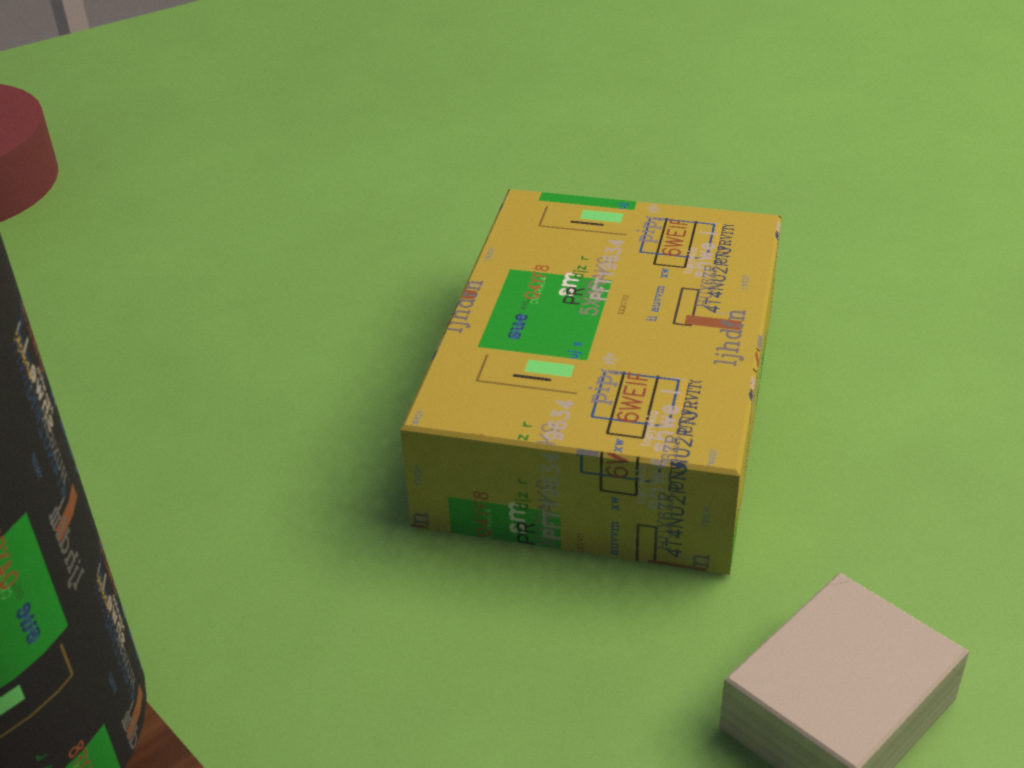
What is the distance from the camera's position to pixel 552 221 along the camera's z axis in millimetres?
329

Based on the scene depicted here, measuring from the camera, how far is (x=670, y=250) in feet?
1.041

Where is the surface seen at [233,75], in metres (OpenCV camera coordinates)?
(-0.093, -0.103, 0.457)

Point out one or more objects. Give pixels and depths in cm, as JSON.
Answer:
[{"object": "block", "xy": [842, 683], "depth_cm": 23.9}]

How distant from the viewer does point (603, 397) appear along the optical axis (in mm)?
278

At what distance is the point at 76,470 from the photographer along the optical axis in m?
0.220

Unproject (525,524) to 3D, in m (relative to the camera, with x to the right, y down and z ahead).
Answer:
(0.003, 0.029, 0.282)

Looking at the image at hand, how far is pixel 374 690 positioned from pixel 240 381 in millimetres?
102

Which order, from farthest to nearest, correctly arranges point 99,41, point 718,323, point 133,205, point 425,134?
1. point 99,41
2. point 425,134
3. point 133,205
4. point 718,323

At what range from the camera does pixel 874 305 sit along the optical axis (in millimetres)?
347

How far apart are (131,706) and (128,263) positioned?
16.5 centimetres

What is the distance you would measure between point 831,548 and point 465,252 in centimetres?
13.8

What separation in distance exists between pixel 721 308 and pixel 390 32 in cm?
22.6

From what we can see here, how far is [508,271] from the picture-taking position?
0.313 meters

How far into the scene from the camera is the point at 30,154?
1.286 feet

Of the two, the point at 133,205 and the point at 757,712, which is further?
the point at 133,205

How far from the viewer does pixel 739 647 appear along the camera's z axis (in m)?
0.264

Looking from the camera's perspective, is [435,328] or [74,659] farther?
[435,328]
